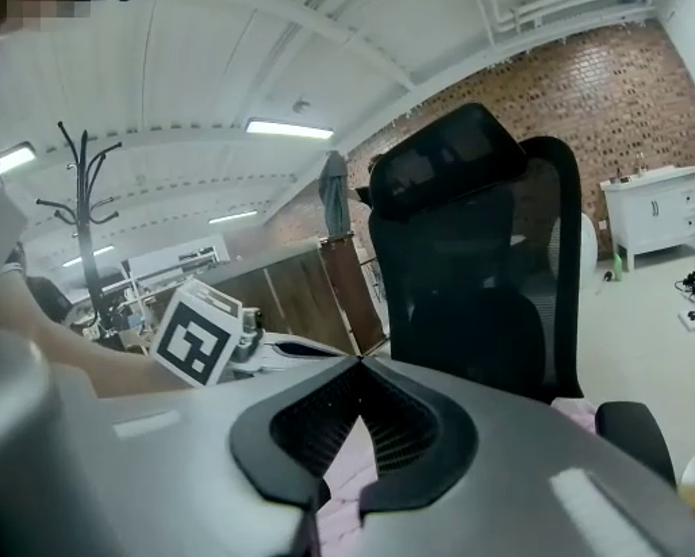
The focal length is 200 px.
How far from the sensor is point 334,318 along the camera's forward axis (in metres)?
1.370

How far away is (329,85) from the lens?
6.058ft

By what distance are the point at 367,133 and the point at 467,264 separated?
313.1 centimetres

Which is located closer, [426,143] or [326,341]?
[426,143]

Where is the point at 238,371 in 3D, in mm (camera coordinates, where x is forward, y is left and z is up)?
(165, 96, -82)

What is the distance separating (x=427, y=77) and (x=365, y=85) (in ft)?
2.684

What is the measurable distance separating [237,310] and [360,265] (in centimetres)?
133.4

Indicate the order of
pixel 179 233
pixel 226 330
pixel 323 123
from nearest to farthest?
pixel 226 330 < pixel 323 123 < pixel 179 233

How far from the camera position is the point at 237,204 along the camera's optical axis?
15.459 feet

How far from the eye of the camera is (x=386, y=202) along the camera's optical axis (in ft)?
1.572

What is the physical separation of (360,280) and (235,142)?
7.956 ft

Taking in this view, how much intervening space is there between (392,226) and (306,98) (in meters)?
2.616

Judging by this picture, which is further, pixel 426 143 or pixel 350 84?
pixel 350 84

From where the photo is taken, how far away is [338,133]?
9.752 ft

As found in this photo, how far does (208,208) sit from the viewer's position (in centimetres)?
423.8

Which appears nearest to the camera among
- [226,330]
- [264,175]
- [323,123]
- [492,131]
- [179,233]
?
[226,330]

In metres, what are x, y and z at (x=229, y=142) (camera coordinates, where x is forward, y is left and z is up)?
(2.082, 1.534, 1.672)

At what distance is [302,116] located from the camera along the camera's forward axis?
2332 mm

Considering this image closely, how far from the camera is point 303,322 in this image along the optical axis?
1.249m

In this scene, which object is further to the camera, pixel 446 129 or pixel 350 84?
pixel 350 84

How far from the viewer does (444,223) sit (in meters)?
0.422

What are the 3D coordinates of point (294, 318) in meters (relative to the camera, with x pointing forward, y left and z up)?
(1.219, 0.323, -0.242)

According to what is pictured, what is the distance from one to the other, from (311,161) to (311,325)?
11.871 ft
